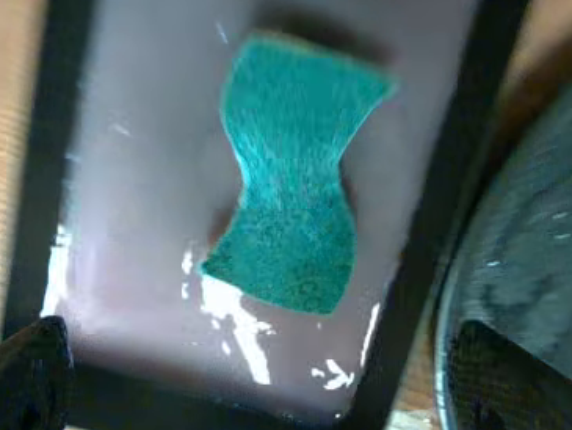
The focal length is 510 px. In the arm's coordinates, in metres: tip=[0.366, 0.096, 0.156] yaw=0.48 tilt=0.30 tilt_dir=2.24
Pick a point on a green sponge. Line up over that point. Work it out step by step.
Green sponge: pixel (304, 94)
Spot straight below the gripper: (276, 191)
Error right in the picture ≈ 0.012 m
Error up in the picture ≈ 0.042 m
Picture right, in the arm's axes = (cos(yaw), sin(yaw)) = (cos(0.48), sin(0.48)) = (0.887, 0.462)
Picture up, in the arm's axes = (-sin(yaw), cos(yaw)) = (-0.462, 0.887)
Move = error right × picture right + error up × picture up = 0.012 × (0.887, 0.462) + 0.042 × (-0.462, 0.887) = (-0.009, 0.043) m
Target = tip + move = (0.366, 0.096) + (-0.009, 0.043) = (0.357, 0.139) m
Length of the move = √((-0.009)² + 0.043²) = 0.044 m
Lined up to begin with (within 0.02 m)? 0.044 ≥ 0.02, so no
